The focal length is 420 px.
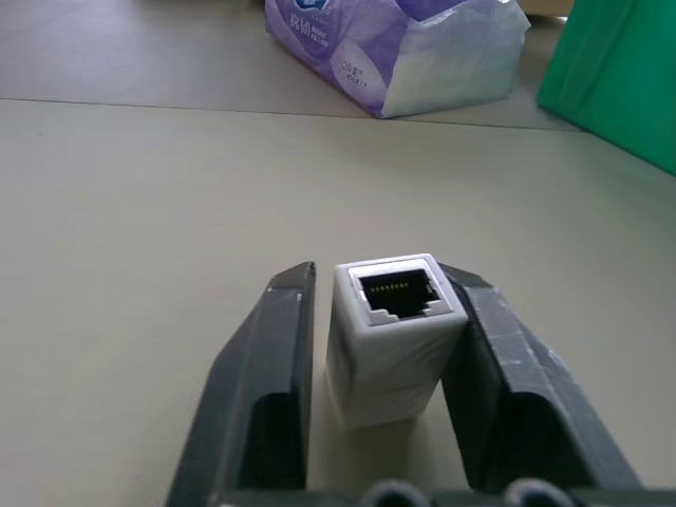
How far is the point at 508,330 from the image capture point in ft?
0.221

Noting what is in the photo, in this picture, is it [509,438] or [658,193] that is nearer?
[509,438]

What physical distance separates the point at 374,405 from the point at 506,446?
28 millimetres

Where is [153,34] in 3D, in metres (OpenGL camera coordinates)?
(-0.119, 0.143, -0.265)

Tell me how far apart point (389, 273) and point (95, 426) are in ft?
0.236

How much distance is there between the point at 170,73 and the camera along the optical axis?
22.3 cm

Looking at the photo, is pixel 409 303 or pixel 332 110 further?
pixel 332 110

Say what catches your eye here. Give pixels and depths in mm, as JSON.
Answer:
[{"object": "white coupler", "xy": [394, 322], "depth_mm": 70}]

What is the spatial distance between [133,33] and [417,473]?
0.975 ft

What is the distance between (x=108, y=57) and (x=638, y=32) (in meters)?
0.267

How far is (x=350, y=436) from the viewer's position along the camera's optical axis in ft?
0.303

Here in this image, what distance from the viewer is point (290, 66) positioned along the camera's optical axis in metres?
0.245

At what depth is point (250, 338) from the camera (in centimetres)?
6.6

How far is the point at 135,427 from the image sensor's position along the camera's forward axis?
3.53 inches

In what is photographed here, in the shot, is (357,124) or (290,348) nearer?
(290,348)

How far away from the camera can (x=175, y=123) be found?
19.0cm

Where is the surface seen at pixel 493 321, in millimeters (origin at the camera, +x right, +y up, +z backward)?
(26, -11, -69)

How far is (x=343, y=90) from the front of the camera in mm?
219
